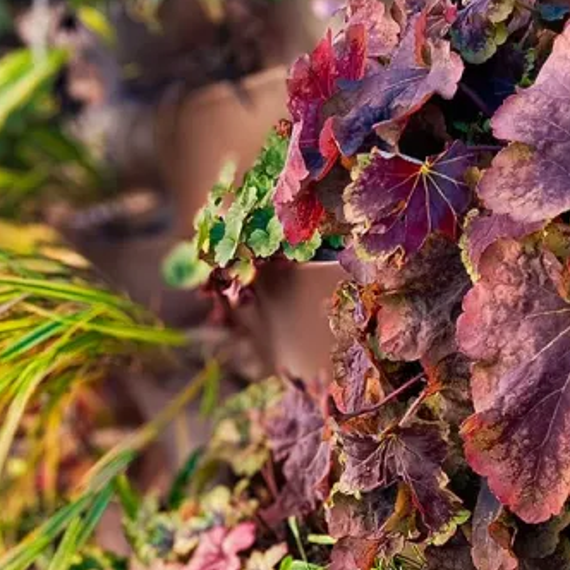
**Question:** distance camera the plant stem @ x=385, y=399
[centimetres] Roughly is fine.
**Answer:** 63 cm

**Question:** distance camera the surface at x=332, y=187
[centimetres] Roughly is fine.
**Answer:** 63 cm

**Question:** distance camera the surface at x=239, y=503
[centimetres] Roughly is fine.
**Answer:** 79 cm

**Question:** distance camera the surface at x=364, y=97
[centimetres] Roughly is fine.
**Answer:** 61 cm

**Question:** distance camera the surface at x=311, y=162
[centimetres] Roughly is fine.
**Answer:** 62 cm

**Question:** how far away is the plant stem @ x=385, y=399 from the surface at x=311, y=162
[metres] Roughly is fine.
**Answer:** 0.09 m

